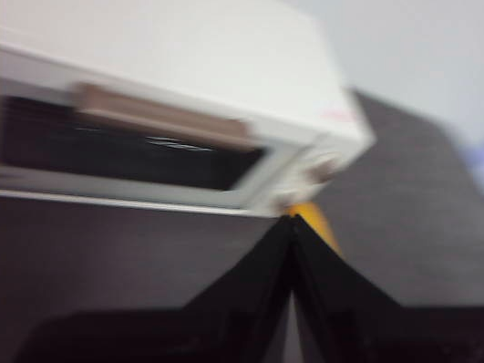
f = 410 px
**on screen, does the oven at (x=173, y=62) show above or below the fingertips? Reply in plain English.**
The oven at (x=173, y=62) appears above the fingertips in the picture.

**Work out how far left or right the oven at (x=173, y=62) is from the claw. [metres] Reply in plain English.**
The left/right gap between the gripper fingers and the oven at (x=173, y=62) measures 0.092 m to the left.

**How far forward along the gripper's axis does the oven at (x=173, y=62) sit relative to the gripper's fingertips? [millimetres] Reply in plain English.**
Projected onto the approach axis, the distance from the fingertips to the oven at (x=173, y=62) comes to 222 mm.

